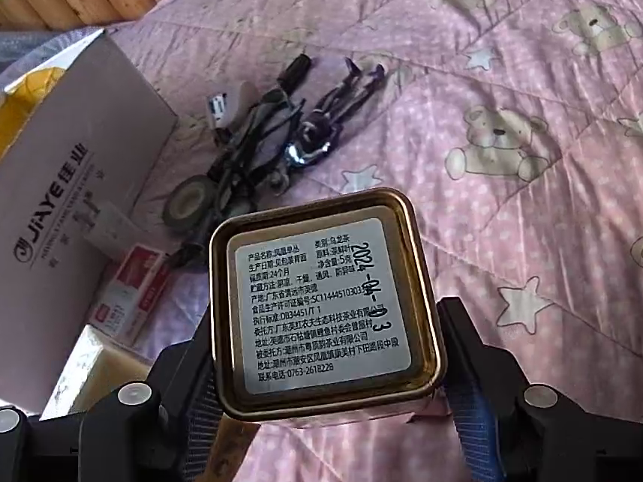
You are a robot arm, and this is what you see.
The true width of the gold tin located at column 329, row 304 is 5 cm.
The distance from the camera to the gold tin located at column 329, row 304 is 9 cm.
